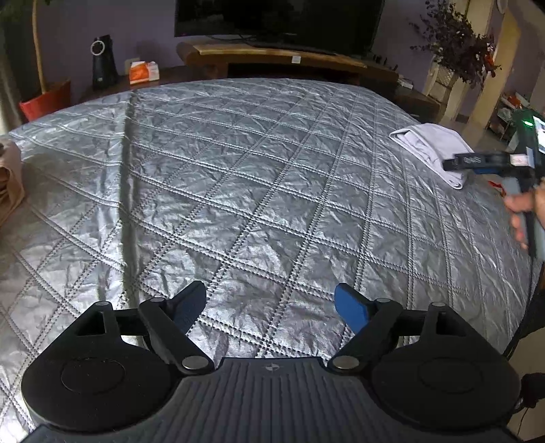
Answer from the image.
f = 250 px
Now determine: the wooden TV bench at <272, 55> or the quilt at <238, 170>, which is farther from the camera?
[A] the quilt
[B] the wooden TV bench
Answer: B
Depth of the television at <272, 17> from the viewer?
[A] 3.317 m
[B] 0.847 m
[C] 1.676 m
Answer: B
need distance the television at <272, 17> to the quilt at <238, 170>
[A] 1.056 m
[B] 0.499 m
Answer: A
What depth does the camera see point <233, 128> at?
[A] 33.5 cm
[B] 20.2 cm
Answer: A
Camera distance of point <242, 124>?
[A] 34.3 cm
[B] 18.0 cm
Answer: A
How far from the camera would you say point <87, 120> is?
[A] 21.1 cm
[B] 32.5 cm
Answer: B
